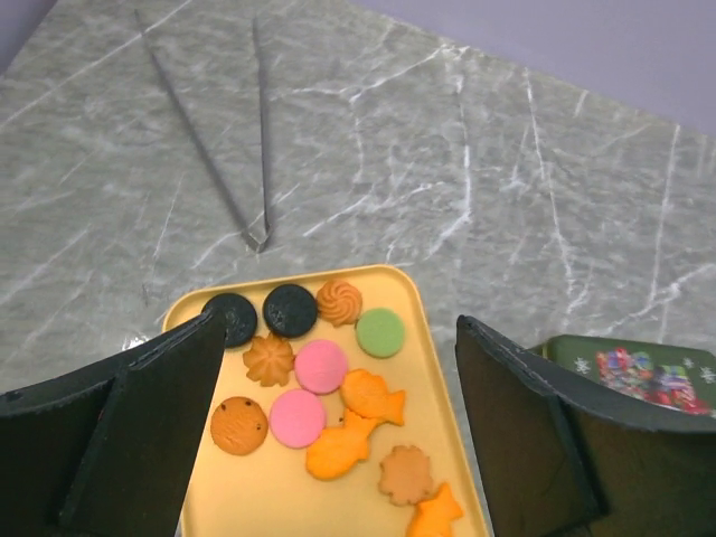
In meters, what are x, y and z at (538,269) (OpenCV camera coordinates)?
(0.194, -0.002, 0.464)

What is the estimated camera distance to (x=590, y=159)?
546 millimetres

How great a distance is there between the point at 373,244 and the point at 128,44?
0.328m

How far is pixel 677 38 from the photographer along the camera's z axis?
51.8 centimetres

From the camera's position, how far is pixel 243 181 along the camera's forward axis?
1.380ft

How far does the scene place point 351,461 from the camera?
1.085 ft

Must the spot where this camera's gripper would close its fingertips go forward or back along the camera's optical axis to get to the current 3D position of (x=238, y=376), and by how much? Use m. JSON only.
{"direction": "forward", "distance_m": 0.201}

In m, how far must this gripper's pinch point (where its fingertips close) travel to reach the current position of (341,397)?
0.221

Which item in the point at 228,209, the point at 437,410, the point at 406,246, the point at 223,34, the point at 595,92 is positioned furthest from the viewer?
the point at 595,92

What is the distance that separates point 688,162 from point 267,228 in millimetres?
576

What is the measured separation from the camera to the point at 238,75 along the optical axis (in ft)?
1.530

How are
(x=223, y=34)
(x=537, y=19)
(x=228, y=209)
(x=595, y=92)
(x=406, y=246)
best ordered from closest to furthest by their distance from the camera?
(x=228, y=209)
(x=406, y=246)
(x=223, y=34)
(x=537, y=19)
(x=595, y=92)

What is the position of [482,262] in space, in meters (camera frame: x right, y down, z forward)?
(0.130, -0.009, 0.451)

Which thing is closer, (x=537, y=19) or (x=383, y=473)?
(x=383, y=473)

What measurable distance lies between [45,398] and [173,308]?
288 millimetres

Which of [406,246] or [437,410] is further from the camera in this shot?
[406,246]

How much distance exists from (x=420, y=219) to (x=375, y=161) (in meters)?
0.080

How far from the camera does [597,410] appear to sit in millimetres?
74

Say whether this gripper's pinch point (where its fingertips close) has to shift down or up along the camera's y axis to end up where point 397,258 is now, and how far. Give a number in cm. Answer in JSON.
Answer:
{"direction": "up", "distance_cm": 3.0}

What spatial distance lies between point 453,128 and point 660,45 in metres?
0.279

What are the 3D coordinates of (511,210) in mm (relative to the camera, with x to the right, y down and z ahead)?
(172, -67, 485)

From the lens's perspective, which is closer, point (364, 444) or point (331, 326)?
point (364, 444)

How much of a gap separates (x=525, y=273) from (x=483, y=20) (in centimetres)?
32.9

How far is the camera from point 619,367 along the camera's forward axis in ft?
1.205

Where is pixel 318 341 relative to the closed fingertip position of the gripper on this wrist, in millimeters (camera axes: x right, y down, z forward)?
(-26, 42, 220)

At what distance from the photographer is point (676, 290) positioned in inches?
19.69

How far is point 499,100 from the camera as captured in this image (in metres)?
0.547
